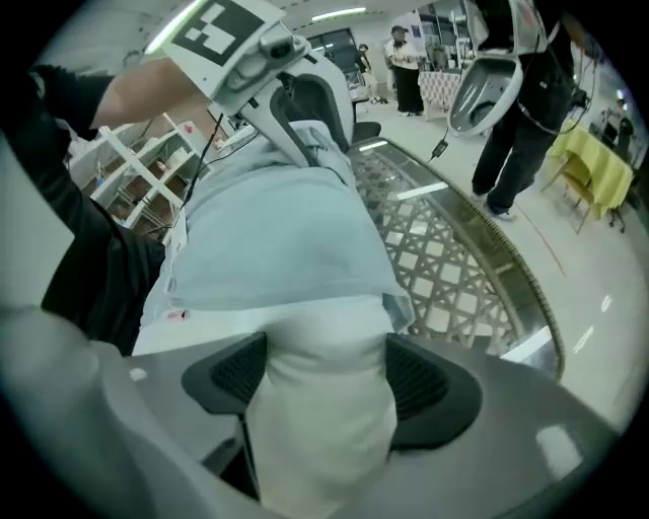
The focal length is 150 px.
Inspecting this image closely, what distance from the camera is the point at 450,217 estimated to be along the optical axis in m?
0.191

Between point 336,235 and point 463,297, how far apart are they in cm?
16.8

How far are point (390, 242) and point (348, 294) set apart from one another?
140 millimetres

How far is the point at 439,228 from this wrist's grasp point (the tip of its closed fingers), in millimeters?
220

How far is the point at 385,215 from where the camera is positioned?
0.241m

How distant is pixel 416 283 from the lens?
17.0 centimetres

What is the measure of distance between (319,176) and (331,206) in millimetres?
37

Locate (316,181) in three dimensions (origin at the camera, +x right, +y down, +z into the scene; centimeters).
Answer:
(-0.6, -7.0, 13.0)

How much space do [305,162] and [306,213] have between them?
6.4 cm

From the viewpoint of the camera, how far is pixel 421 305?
0.510ft

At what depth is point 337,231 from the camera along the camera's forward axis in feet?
0.383

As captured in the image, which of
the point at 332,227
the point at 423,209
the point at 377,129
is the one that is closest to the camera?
the point at 332,227

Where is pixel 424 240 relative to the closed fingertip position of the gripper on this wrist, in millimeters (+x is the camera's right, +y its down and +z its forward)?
(150, -79, 86)

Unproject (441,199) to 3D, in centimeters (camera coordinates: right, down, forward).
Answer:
(20.1, -10.2, 21.2)

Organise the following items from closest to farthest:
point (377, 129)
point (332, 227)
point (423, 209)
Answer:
point (332, 227)
point (423, 209)
point (377, 129)

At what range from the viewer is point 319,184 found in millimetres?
128

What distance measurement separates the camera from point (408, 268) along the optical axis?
184 mm

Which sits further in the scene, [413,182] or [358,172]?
[358,172]

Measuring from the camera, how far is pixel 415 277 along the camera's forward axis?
6.88 inches

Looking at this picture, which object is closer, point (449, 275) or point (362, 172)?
point (449, 275)

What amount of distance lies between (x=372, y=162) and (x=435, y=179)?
163 mm

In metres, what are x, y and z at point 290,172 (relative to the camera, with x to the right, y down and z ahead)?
(-0.033, -0.086, 0.138)

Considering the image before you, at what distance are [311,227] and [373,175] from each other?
10.88 inches

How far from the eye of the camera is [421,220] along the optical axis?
0.211m

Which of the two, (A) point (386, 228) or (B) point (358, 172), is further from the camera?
(B) point (358, 172)
